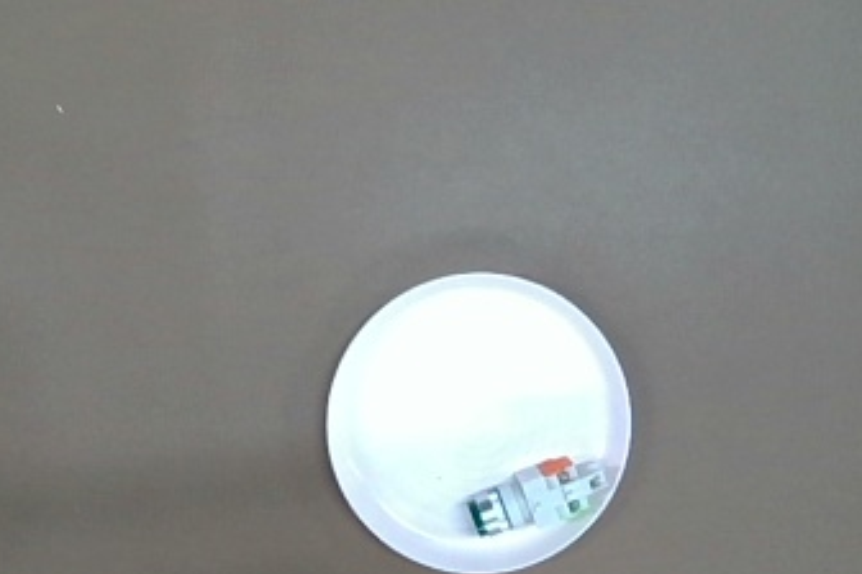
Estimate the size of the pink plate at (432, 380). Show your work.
True size ~ 18.6 cm
Opposite edges: (371, 532), (587, 316)
Size in pixels = sqrt((587 - 371)**2 + (532 - 316)**2) = 305 px
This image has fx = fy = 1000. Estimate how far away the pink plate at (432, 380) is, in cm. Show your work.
Depth = focal length * true size / size in pixels = 1000 * 18.6 / 305 = 61.0 cm
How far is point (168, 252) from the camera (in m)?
0.614
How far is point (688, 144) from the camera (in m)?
0.600
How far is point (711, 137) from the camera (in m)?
0.599
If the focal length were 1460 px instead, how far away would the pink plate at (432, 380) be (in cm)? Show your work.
Depth = focal length * true size / size in pixels = 1460 * 18.6 / 305 = 89.0 cm
